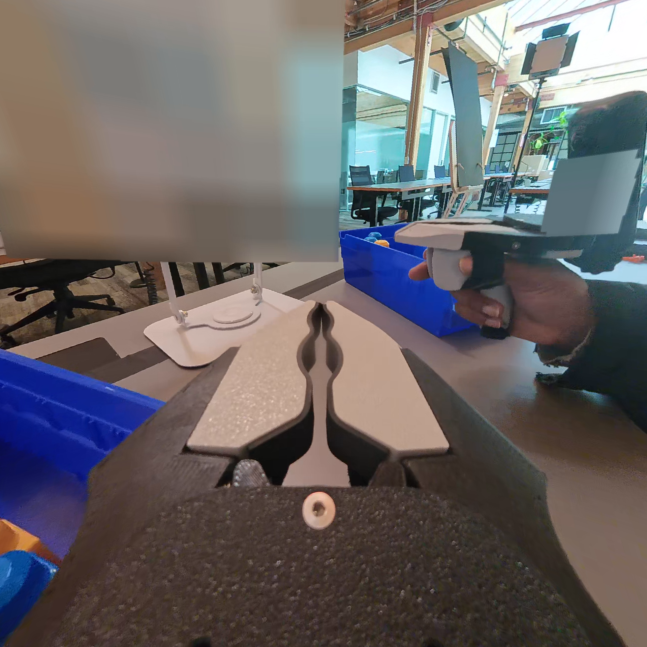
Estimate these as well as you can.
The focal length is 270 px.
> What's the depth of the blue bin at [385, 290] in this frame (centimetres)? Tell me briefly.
45.4 cm from the camera.
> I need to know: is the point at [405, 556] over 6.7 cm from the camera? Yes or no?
No.
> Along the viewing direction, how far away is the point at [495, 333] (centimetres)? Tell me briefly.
It's roughly 27.1 cm from the lens.
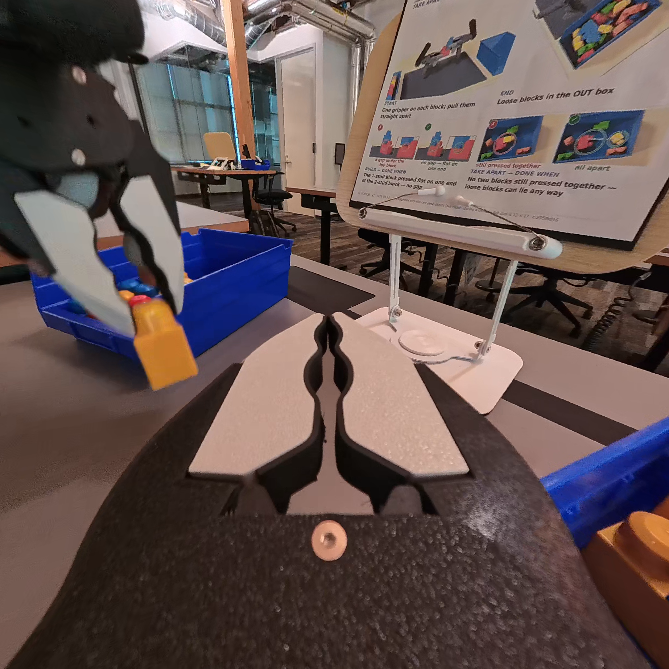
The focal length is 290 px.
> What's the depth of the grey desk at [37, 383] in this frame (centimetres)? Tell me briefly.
31.9 cm from the camera.
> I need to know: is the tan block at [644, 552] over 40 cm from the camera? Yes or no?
No.
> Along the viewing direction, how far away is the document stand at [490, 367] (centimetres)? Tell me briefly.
It's roughly 36.9 cm from the lens.
